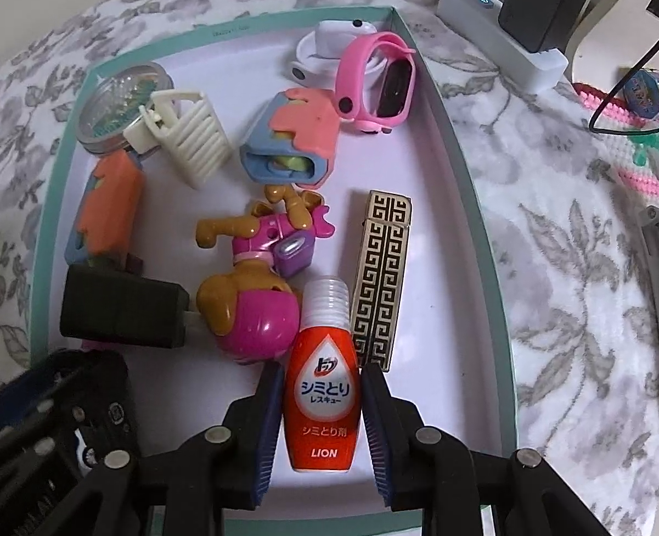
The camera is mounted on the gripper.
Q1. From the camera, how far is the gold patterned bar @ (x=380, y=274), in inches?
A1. Depth: 6 inches.

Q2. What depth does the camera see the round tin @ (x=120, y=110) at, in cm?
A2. About 16 centimetres from the camera.

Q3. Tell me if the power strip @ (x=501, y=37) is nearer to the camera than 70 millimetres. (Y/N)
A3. N

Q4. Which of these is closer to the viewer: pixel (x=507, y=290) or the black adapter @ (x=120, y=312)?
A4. The black adapter @ (x=120, y=312), I think.

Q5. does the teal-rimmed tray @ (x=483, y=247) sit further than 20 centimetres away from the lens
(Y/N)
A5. N

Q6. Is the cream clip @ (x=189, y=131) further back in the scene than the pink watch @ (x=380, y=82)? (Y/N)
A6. N

